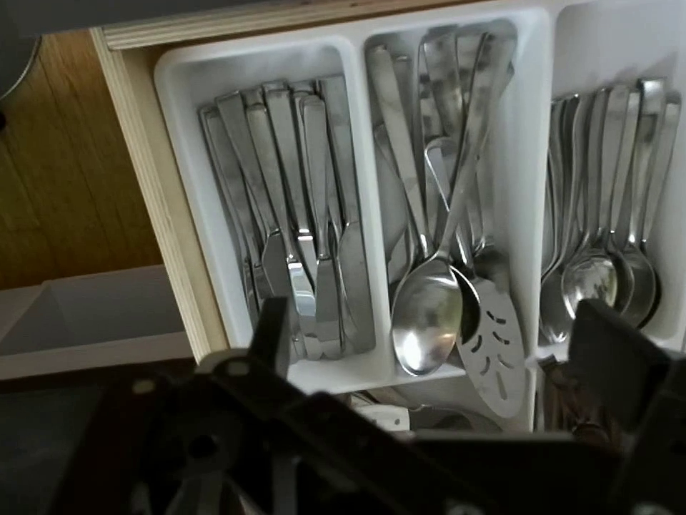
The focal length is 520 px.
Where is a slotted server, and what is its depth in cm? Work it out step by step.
Location: (497, 351)
Endpoints: (480, 278), (500, 416)
Apparent size = √((500 - 480)² + (416 - 278)²) = 139 px
Real size ≈ 11.8 cm
Depth = focal length × real size / apparent size = 520 × 11.8 / 139 = 44.1 cm
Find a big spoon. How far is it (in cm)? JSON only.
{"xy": [425, 314], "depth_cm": 40.2}
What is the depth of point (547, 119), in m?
0.34
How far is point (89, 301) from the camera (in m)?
1.12
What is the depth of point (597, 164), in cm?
38.9
